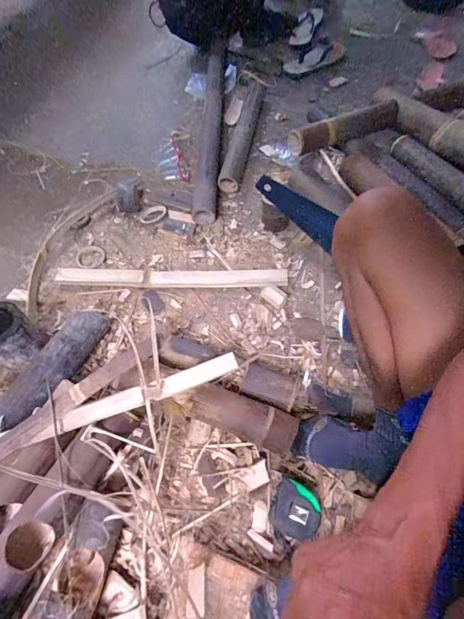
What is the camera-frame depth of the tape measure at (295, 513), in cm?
56.8
